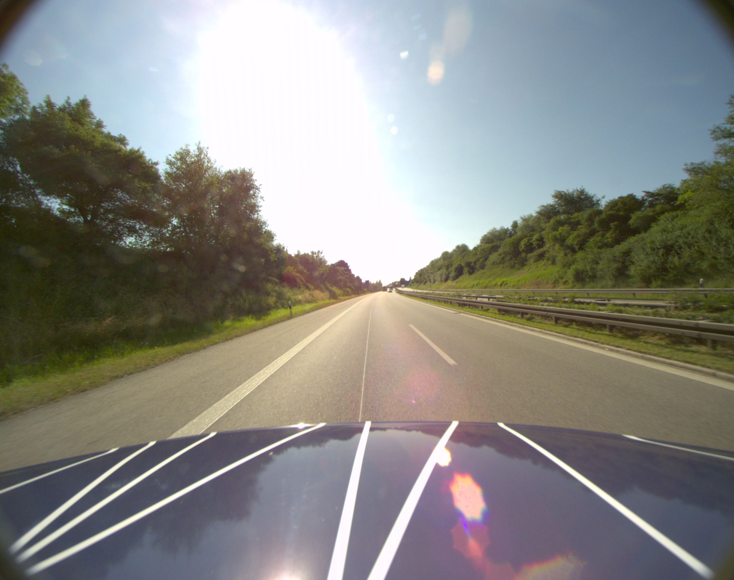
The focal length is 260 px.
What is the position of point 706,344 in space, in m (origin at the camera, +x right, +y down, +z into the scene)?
(5.89, 0.90, 4.49)

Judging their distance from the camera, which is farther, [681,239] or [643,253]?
[643,253]

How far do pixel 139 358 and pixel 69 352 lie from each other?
1.80 m

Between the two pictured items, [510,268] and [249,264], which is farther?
[510,268]

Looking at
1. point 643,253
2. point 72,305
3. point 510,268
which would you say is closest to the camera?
point 72,305

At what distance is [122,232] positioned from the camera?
55.5 ft

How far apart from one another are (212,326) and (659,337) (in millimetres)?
15872

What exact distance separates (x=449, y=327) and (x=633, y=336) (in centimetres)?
588

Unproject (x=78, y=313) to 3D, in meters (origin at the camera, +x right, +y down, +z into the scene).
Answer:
(-9.63, 0.69, 8.57)

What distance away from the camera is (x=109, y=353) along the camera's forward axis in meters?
8.00

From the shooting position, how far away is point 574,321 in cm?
742

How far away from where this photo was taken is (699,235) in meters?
19.2

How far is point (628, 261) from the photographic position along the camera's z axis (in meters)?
23.8

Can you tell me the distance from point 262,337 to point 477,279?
68107mm

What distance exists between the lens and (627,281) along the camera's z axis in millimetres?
23654

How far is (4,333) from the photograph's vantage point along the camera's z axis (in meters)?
6.56

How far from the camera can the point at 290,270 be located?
121ft

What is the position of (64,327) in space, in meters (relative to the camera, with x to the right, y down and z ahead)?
(-9.39, 1.08, 7.95)

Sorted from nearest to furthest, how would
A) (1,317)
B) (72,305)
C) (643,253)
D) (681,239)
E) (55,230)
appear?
(1,317) < (72,305) < (55,230) < (681,239) < (643,253)

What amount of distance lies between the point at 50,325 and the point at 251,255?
17729 mm

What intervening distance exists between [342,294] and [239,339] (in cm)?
5238

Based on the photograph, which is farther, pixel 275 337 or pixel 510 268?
pixel 510 268

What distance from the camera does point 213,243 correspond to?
73.8 feet
